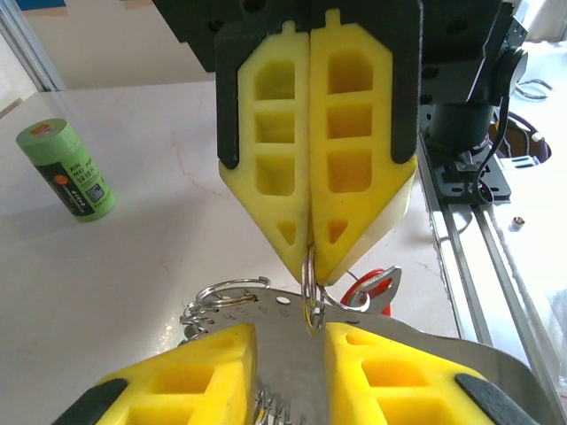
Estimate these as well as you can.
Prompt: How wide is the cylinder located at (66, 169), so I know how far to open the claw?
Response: Somewhere near 5.0 centimetres.

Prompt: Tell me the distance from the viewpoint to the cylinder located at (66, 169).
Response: About 35.0 centimetres from the camera.

